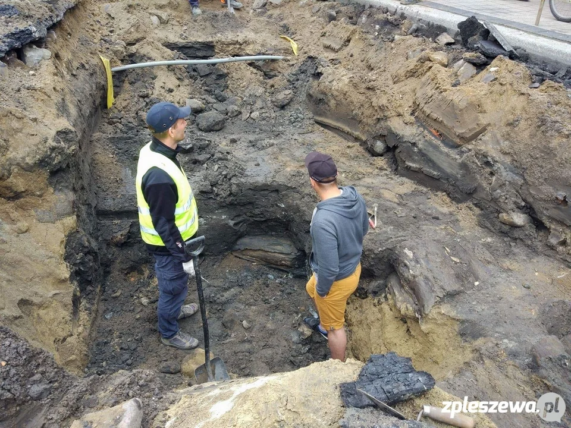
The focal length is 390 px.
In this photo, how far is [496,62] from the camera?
423 cm

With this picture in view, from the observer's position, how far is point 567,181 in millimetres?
3312

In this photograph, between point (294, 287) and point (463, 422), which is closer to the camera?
point (463, 422)

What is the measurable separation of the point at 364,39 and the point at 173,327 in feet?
17.0

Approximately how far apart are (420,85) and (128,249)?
396cm

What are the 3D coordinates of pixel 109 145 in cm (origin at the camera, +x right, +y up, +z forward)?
(-223, 87, 489)

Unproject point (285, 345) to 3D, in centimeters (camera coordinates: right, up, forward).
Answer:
(0, -134, 395)

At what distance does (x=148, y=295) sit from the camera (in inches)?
165

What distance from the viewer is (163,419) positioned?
81.0 inches

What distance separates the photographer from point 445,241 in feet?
12.0

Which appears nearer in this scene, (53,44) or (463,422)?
(463,422)

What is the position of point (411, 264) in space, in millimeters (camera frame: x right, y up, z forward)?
(1122, -454, 3447)

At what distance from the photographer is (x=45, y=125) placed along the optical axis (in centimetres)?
341

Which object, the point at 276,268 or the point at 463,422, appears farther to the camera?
the point at 276,268

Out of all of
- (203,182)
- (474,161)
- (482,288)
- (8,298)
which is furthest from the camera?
(203,182)

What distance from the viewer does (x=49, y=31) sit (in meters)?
4.51

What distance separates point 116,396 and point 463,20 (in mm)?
6164

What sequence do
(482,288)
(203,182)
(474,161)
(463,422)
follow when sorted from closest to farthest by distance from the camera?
(463,422), (482,288), (474,161), (203,182)

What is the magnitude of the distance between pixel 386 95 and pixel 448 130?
114cm

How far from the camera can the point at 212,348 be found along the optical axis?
3855 mm

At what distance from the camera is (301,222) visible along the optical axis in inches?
176

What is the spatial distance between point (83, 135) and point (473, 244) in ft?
13.8

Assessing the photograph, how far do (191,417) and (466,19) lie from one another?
18.4 ft
